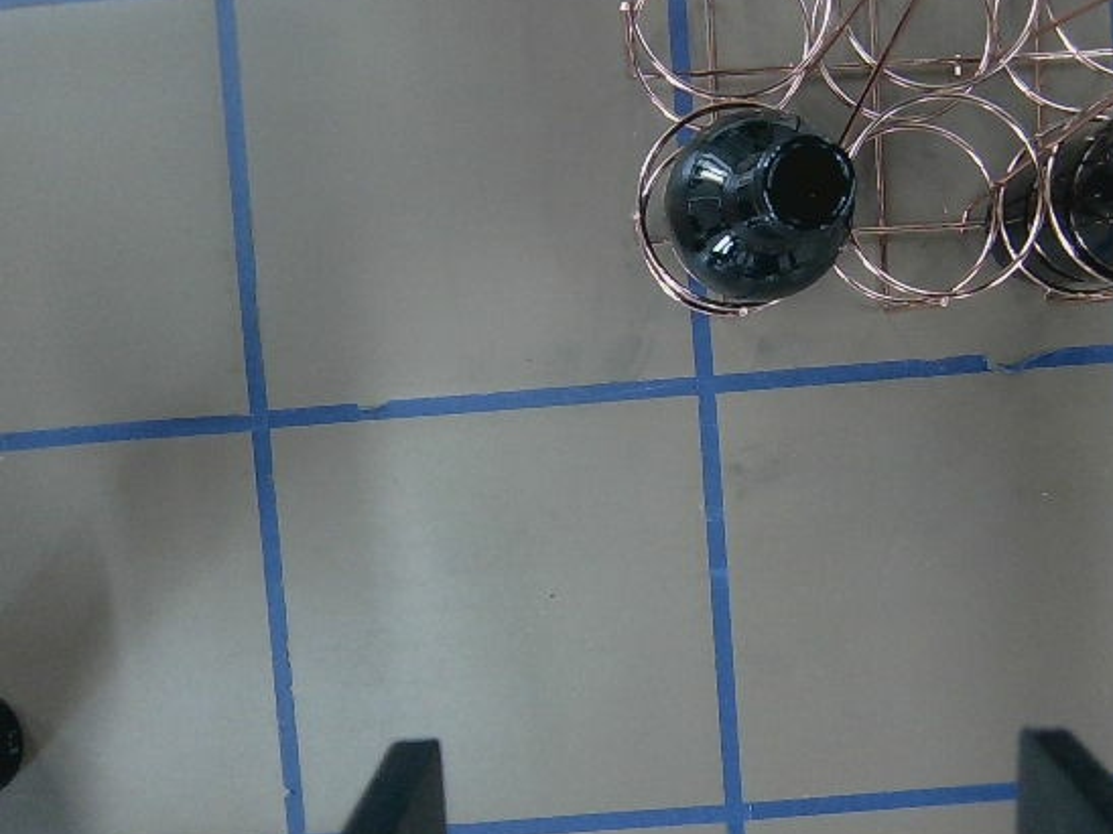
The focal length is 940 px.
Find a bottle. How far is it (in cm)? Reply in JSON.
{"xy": [760, 189], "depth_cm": 25.9}
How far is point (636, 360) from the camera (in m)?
0.516
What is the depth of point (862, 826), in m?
0.528
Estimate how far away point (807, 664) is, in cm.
52.4
